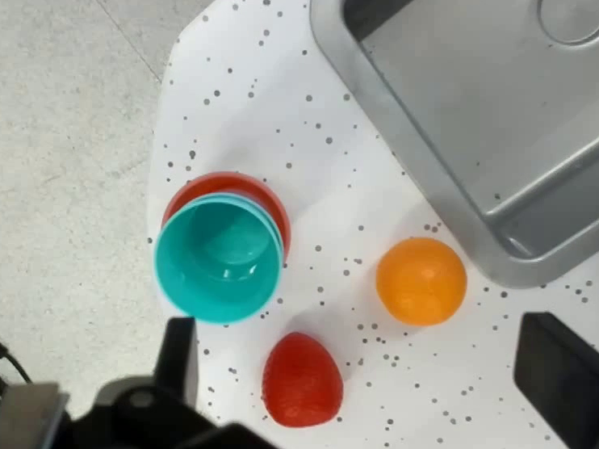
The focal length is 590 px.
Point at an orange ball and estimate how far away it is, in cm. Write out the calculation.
Position in the image: (419, 276)
Edges: (376, 281), (466, 281)
Apparent size = 466 - 376 = 90 px
Physical size ≈ 4.0 cm
Depth = focal length · physical size / apparent size = 590 · 4.0 / 90 = 26.2 cm
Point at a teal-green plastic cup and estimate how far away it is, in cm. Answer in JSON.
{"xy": [218, 242], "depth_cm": 28.9}
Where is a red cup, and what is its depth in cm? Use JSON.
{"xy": [229, 179], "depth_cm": 27.1}
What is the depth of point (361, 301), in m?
0.310
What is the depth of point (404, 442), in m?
0.329
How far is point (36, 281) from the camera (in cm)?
92.7
